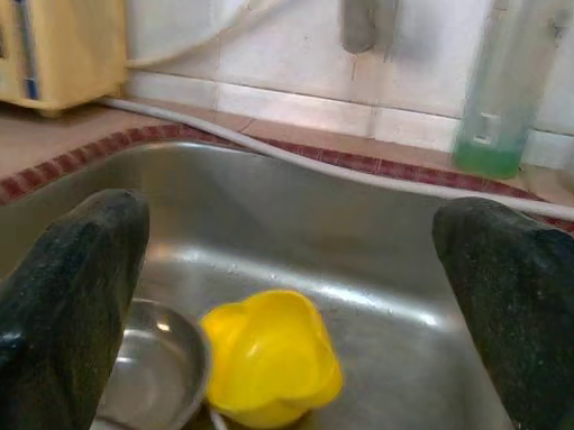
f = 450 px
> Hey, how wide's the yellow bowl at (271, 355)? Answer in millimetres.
About 99 mm
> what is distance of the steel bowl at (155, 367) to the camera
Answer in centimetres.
About 38.7 cm
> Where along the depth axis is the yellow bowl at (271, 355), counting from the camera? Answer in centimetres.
About 37.2 cm
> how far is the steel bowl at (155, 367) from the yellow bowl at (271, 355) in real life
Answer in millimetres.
About 101 mm
